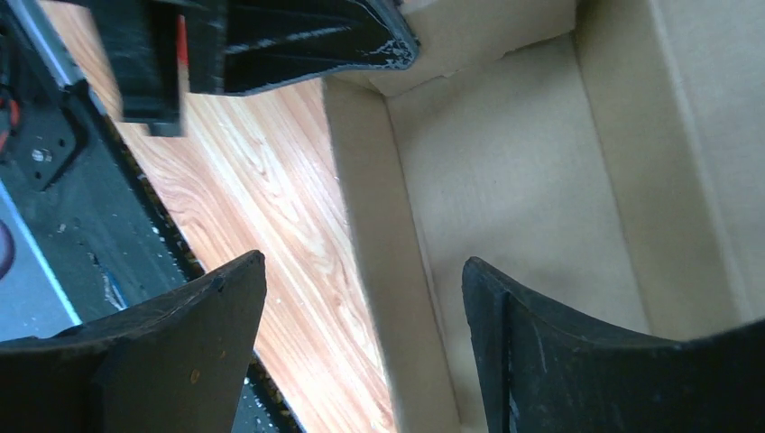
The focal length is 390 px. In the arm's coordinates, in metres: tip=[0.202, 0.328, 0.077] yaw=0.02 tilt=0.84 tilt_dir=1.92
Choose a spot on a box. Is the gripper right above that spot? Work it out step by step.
Box: at (556, 158)
Where the gripper would land: (380, 252)
Error right in the picture ≈ 0.072 m
Error up in the picture ≈ 0.041 m
Picture right, in the arm's axes = (cos(yaw), sin(yaw)) = (cos(0.02), sin(0.02)) = (1.000, 0.020)
Picture up, in the arm's axes = (-sin(yaw), cos(yaw)) = (-0.020, 1.000)
Move = error right × picture right + error up × picture up = 0.072 × (1.000, 0.020) + 0.041 × (-0.020, 1.000) = (0.071, 0.042) m
Goal = tip + move = (0.202, 0.328) + (0.071, 0.042) = (0.273, 0.370) m
Distance to move = √(0.071² + 0.042²) = 0.082 m
Lined up (within 0.02 m)? 0.082 ≥ 0.02, so no
